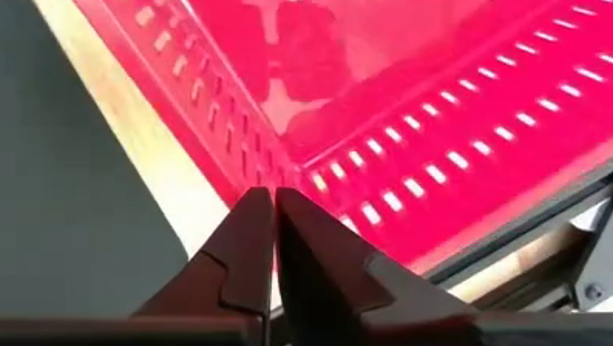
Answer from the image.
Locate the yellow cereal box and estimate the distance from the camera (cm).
no yellow cereal box visible
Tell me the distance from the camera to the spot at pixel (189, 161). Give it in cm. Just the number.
17.4
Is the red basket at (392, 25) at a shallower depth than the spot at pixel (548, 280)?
yep
